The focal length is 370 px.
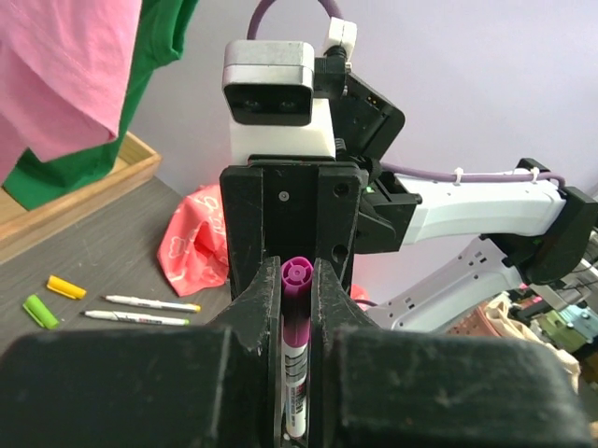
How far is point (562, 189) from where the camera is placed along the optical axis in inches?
14.83

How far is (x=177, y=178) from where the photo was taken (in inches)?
29.94

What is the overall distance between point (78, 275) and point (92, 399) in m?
0.494

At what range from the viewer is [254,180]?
185 mm

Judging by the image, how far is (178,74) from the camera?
0.689 meters

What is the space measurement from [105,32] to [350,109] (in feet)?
0.506

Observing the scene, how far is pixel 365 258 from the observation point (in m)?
0.800

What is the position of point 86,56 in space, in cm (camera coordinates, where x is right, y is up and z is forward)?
(-11.8, 9.4, 20.0)

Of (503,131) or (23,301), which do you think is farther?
(503,131)

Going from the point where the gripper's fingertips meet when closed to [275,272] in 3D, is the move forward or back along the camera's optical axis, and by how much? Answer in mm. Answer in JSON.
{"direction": "back", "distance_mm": 26}

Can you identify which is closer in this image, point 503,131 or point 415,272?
point 503,131

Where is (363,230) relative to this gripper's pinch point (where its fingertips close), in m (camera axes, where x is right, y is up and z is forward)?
(0.055, 0.013, 0.148)

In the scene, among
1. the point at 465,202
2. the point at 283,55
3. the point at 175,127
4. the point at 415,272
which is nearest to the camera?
the point at 283,55

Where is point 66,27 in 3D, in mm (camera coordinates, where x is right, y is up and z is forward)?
(-124, 106, 193)

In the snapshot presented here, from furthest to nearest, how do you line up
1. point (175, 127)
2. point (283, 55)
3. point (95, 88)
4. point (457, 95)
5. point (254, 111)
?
point (175, 127)
point (457, 95)
point (95, 88)
point (254, 111)
point (283, 55)

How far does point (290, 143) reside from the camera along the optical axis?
0.199m

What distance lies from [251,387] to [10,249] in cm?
46.6

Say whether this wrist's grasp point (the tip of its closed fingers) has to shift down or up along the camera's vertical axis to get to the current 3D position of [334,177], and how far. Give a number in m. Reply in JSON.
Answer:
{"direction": "up", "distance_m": 0.041}

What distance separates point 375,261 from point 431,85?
37.0cm

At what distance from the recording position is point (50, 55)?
0.648 feet

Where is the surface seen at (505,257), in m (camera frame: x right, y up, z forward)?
(0.242, -0.037, 0.426)

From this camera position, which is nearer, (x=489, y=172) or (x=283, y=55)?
(x=283, y=55)

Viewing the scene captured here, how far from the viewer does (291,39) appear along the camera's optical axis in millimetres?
644

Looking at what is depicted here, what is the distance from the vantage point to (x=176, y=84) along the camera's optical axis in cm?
69.7

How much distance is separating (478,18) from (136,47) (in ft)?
1.685

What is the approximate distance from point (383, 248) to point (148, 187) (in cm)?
51.8

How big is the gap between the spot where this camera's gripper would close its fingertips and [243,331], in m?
0.074
